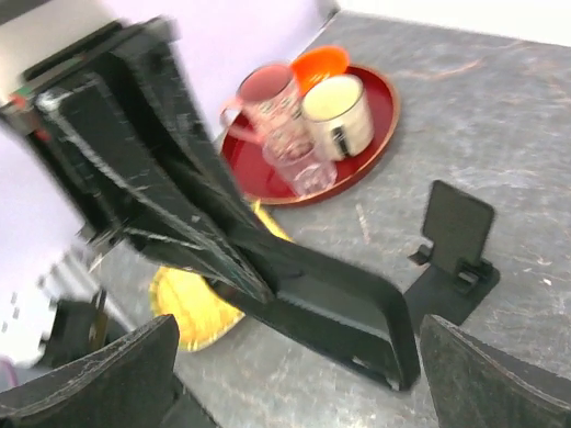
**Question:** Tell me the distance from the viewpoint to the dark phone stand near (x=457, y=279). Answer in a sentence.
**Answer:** The dark phone stand has a depth from the camera of 429 mm.

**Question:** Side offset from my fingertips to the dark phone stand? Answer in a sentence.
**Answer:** The TCP must translate sideways to align with the dark phone stand, by 157 mm to the right.

